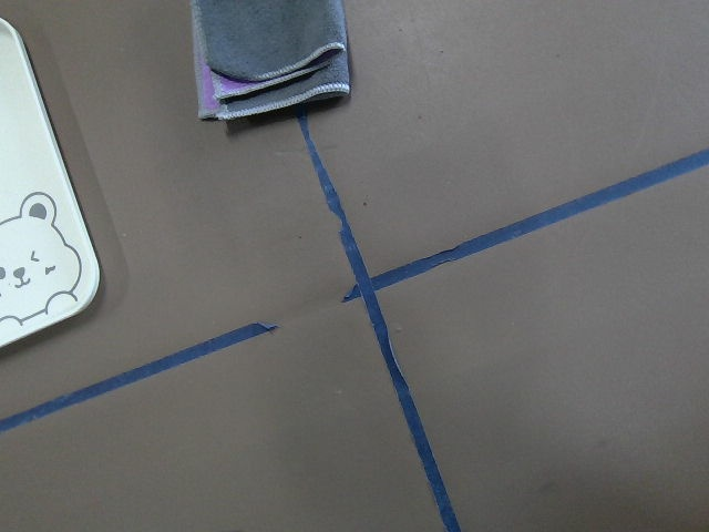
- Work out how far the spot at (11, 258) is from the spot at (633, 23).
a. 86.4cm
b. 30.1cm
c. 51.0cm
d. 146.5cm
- c
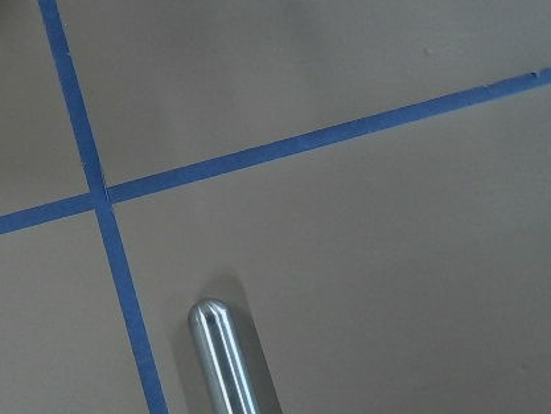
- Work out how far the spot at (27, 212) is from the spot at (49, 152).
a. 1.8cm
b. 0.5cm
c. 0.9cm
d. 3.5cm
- d
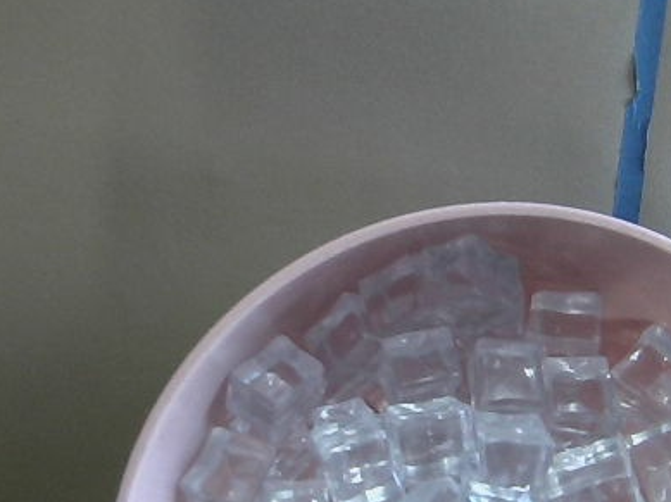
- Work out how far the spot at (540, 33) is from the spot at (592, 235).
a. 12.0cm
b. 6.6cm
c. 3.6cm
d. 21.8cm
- a
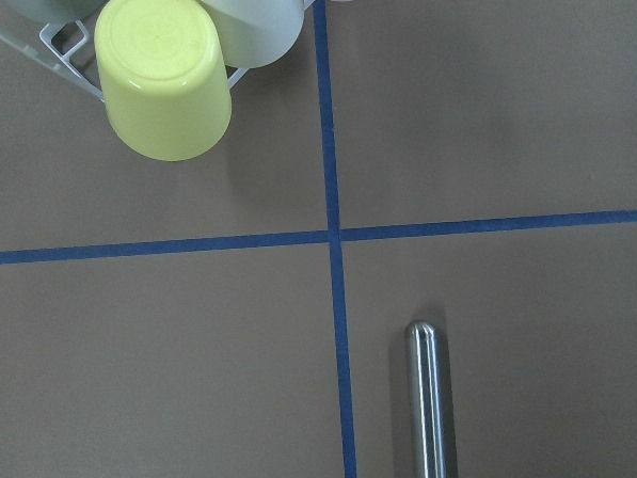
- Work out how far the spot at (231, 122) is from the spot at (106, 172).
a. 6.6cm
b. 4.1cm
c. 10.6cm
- c
